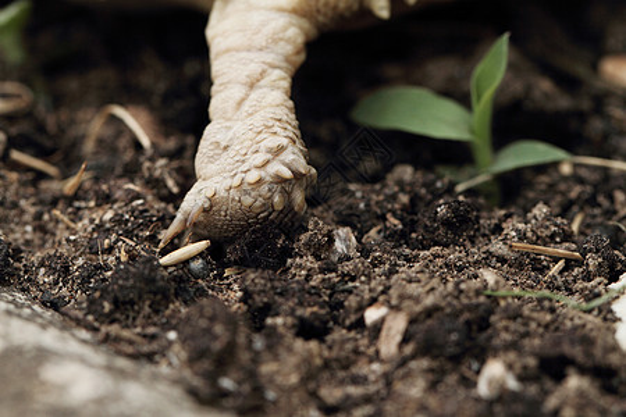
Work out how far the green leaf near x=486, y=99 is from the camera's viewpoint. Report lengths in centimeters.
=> About 21.4 centimeters from the camera.
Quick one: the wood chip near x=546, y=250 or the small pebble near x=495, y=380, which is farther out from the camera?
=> Farther: the wood chip
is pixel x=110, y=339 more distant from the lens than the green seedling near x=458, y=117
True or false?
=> false
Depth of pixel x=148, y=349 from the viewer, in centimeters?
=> It's roughly 16.7 centimeters from the lens.
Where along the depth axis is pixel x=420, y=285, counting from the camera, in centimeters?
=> The camera is 17.4 centimeters from pixel x=420, y=285.
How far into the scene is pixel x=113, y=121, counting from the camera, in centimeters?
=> About 25.5 centimeters from the camera.
